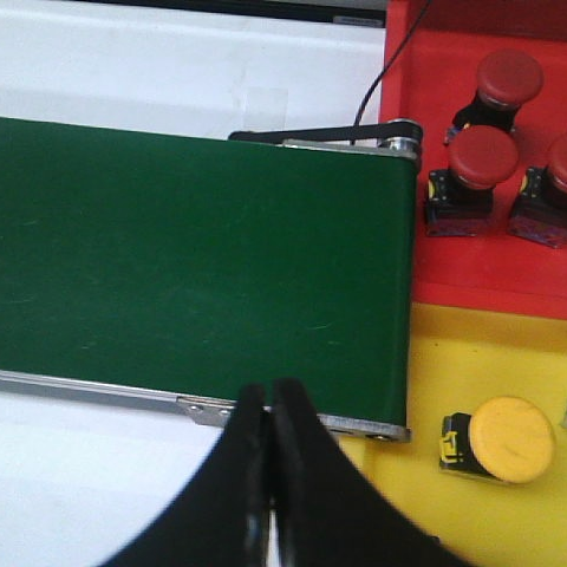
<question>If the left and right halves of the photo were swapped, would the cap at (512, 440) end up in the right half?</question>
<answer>no</answer>
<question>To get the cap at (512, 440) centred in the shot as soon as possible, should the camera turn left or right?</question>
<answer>right</answer>
